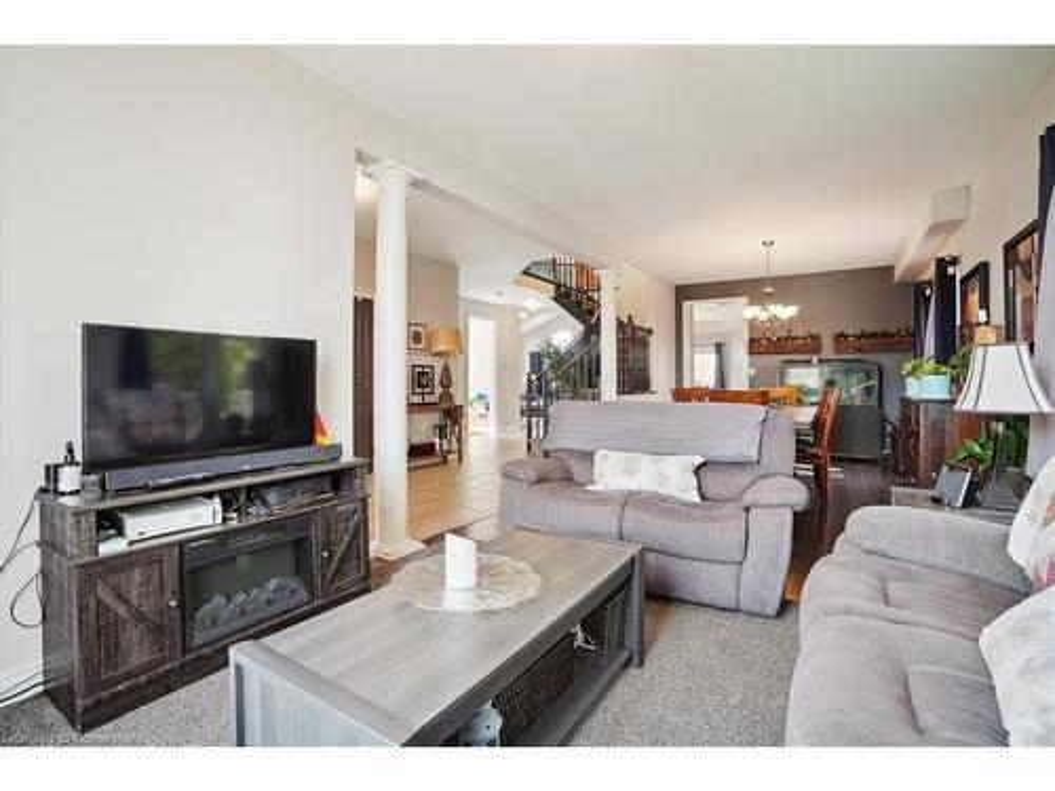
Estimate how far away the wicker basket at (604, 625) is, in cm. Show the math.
Edges: (611, 593), (608, 661)
Real size ~ 24.8 cm
Size in pixels = sqrt((611 - 608)**2 + (661 - 593)**2) = 68 px
Focal length ~ 540 px
Depth = focal length * real size / size in pixels = 540 * 24.8 / 68 = 196.9 cm
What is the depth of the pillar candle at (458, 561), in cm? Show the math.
Edges: (461, 535), (460, 590)
Real size ~ 16.3 cm
Size in pixels = sqrt((461 - 460)**2 + (590 - 535)**2) = 55 px
Depth = focal length * real size / size in pixels = 540 * 16.3 / 55 = 160.0 cm
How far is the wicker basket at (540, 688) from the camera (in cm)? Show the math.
Edges: (577, 653), (500, 733)
Real size ~ 32.0 cm
Size in pixels = sqrt((577 - 500)**2 + (733 - 653)**2) = 111 px
Depth = focal length * real size / size in pixels = 540 * 32.0 / 111 = 155.7 cm
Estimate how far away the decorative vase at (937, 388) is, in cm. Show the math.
Edges: (920, 387), (951, 387)
Real size ~ 19.2 cm
Size in pixels = 951 - 920 = 31 px
Depth = focal length * real size / size in pixels = 540 * 19.2 / 31 = 334.5 cm
